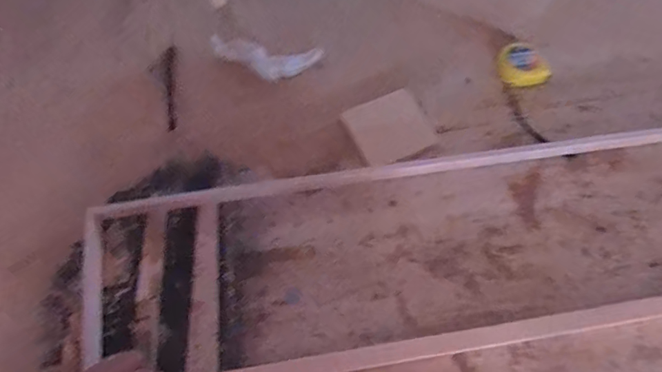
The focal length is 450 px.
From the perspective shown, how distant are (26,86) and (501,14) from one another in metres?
0.767

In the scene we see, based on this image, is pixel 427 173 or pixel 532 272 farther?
pixel 427 173

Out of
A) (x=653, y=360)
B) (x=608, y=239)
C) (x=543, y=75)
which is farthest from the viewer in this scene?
(x=543, y=75)

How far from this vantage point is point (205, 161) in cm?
65.1

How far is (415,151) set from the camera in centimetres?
65.0

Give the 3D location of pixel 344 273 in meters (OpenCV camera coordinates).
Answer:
(0.017, 0.112, 0.577)

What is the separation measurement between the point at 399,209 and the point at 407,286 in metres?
0.103

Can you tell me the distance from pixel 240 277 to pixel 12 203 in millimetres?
574

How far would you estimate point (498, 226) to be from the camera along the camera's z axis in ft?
1.970

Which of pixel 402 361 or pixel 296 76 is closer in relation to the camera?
pixel 402 361

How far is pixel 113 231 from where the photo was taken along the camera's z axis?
0.603 meters

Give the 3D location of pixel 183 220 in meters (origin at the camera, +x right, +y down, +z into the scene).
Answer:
(-0.196, 0.045, 0.605)

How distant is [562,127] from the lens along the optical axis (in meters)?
0.671

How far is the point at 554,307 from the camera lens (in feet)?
1.806

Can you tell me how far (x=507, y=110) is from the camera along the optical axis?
2.187 feet

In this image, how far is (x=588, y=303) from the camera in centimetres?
55.2

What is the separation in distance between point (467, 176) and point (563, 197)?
127 millimetres

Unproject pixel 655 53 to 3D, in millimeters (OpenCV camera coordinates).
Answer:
(475, -194, 665)

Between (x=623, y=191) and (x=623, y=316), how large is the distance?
0.168 meters

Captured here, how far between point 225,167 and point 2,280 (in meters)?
0.321

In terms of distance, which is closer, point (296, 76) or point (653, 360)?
point (653, 360)

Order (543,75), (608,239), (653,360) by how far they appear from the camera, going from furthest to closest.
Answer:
(543,75) → (608,239) → (653,360)

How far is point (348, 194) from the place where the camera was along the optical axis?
618 millimetres
